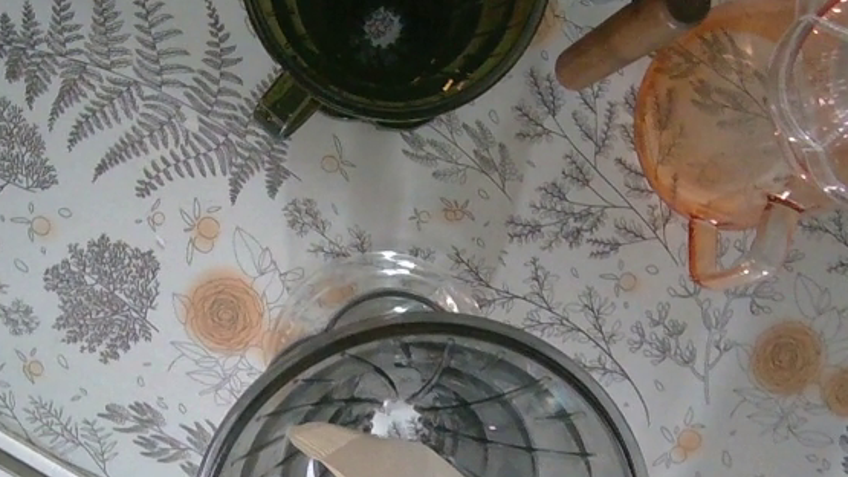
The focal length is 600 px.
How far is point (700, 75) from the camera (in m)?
0.284
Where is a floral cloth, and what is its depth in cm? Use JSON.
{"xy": [92, 231], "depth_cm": 29.0}
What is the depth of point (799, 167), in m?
0.214
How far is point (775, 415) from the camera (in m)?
0.315
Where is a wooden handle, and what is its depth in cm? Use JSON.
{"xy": [676, 5], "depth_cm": 19.2}
